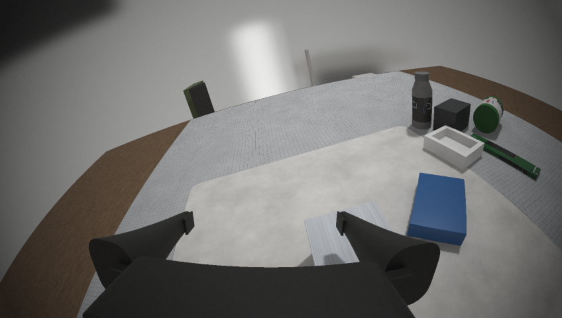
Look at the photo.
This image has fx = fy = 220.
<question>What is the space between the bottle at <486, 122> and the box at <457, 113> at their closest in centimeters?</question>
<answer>1</answer>
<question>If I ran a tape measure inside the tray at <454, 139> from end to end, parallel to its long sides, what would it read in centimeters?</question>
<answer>7</answer>
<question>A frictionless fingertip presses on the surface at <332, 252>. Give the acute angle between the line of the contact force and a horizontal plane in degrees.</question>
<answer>90</answer>
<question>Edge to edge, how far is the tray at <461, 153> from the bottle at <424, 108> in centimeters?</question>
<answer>4</answer>
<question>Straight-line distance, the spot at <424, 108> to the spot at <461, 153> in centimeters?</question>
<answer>14</answer>
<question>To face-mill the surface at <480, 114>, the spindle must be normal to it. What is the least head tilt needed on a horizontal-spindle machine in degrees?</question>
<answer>0</answer>
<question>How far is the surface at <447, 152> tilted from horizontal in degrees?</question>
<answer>89</answer>
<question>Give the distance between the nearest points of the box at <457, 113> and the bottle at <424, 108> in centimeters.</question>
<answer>1</answer>
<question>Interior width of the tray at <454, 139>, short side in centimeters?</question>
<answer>5</answer>
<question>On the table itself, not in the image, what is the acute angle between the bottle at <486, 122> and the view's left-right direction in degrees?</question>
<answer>30</answer>
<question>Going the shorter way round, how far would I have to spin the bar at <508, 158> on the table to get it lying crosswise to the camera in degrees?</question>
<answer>72</answer>
